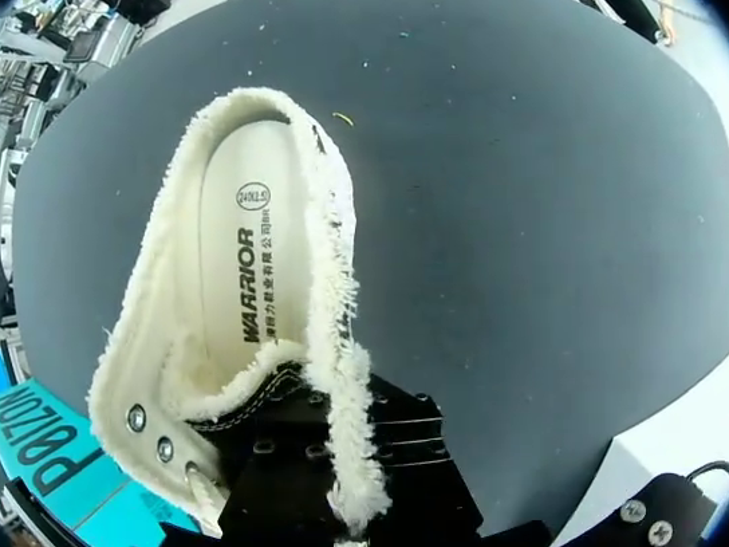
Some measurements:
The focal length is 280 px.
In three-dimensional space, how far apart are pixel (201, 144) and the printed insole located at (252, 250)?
About 5 centimeters.
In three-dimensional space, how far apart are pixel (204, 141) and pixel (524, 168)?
About 15 centimeters.
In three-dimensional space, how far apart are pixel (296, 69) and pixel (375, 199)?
About 9 centimeters.
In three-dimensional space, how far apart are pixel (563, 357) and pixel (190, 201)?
About 21 centimeters.
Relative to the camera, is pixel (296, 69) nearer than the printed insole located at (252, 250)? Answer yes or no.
No.
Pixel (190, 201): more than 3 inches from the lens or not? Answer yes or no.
Yes.
